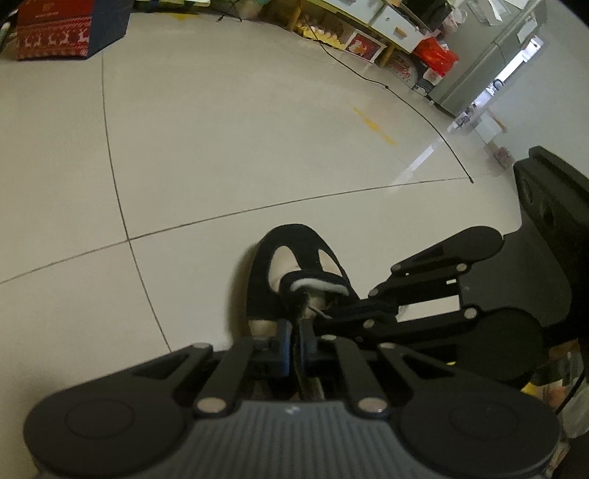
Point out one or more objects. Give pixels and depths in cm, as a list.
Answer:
- black-and-cream suede shoe (295,258): 23.0 cm
- pale tiled floor (221,147): 32.5 cm

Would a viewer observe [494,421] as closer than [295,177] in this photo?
Yes

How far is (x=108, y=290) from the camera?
18.6 centimetres

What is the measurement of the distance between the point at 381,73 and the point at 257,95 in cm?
121.5

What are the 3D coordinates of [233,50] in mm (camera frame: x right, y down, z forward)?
(-142, -517, 526)

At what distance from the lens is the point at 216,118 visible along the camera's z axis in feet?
1.154

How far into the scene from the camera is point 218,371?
0.078m

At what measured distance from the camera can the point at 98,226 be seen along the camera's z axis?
205 millimetres

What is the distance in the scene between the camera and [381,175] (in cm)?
48.4

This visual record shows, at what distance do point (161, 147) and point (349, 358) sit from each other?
0.308m

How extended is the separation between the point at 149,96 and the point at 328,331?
0.397 metres

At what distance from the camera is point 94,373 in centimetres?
15.1

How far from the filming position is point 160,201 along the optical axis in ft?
0.817

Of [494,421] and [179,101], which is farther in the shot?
[179,101]

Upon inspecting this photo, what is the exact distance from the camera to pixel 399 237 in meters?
0.407

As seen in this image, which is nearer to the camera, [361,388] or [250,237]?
[361,388]

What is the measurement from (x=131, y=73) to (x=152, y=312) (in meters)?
0.414

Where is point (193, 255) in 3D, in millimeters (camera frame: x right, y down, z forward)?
(-89, -4, 238)
